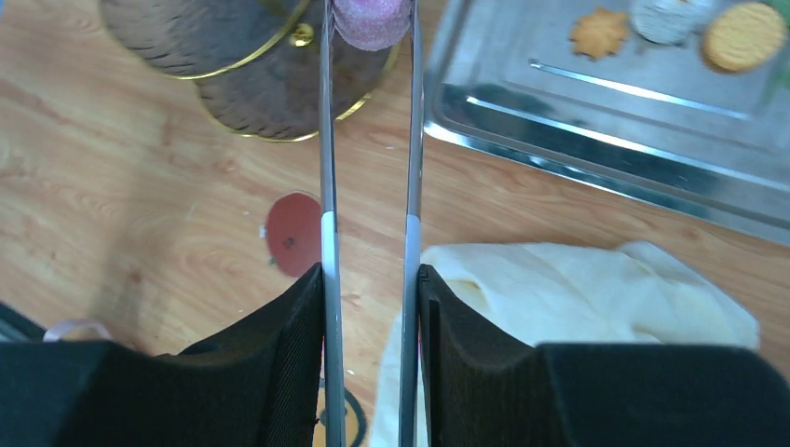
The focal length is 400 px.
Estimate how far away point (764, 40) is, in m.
0.29
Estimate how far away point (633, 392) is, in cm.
3.2
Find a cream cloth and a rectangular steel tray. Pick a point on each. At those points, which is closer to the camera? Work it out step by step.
Cream cloth: pixel (555, 292), depth ≈ 26.5 cm
Rectangular steel tray: pixel (654, 128), depth ≈ 32.4 cm
Comparison: 26.5 < 32.4
Closer: cream cloth
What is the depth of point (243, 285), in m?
0.42
